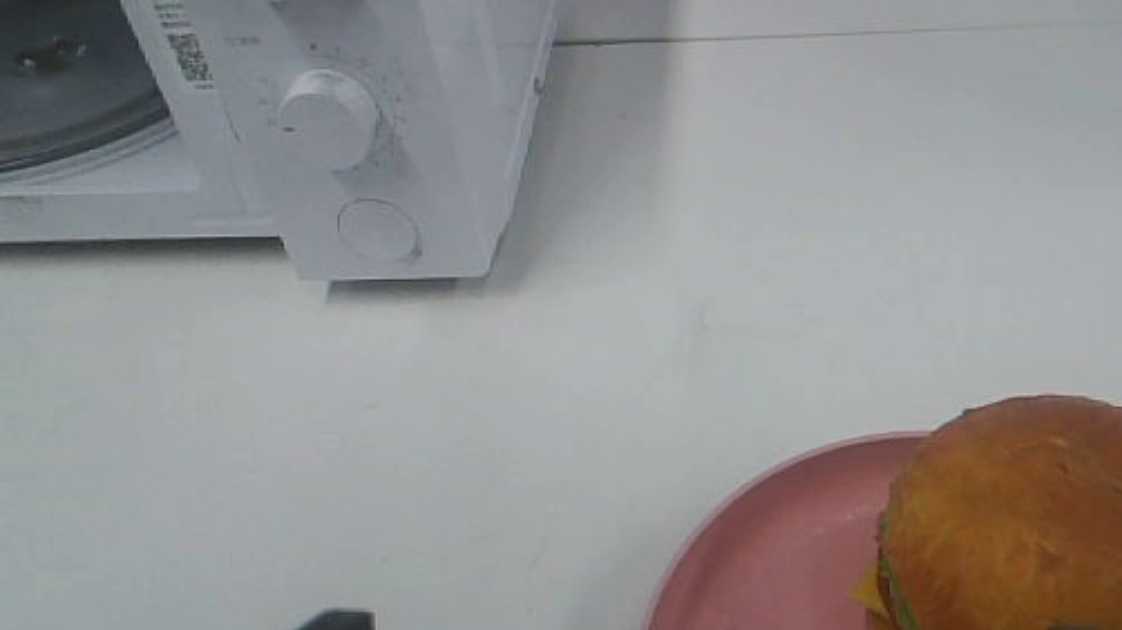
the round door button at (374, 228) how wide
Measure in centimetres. 3.5 cm
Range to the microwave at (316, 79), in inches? 17.5 in
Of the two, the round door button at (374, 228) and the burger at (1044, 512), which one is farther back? the round door button
